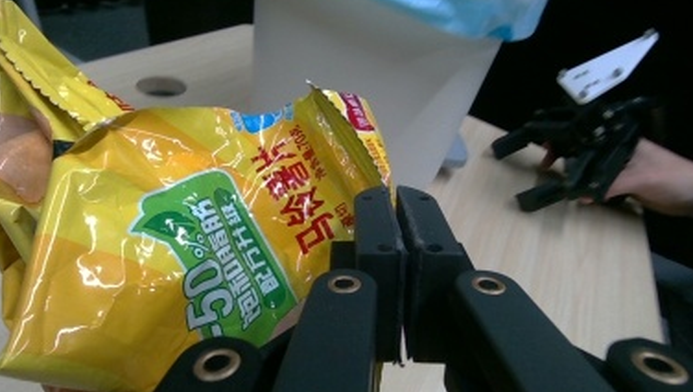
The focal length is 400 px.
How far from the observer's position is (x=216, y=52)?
20.74 inches

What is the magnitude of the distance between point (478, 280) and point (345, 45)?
0.729 feet

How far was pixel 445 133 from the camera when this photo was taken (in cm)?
32.1

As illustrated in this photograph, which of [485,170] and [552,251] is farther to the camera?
[485,170]

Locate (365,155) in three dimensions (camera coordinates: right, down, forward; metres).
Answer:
(0.006, -0.013, 0.129)

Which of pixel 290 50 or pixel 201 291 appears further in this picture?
pixel 290 50

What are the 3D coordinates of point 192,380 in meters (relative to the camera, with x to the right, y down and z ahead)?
(-0.021, 0.025, 0.054)

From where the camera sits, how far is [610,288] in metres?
0.340

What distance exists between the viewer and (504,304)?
0.216 feet

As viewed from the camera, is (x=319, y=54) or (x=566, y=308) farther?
(x=566, y=308)

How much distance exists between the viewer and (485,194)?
1.335 feet

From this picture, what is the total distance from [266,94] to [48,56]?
185 millimetres

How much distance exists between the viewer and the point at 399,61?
0.869ft

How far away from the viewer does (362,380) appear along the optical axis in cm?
5.1

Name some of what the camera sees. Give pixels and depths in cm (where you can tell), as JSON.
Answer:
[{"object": "snack bag", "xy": [166, 249]}, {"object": "bin", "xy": [371, 74], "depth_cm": 27.4}]

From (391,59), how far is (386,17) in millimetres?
30

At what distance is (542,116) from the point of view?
17.41 inches

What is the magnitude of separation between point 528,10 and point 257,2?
180mm
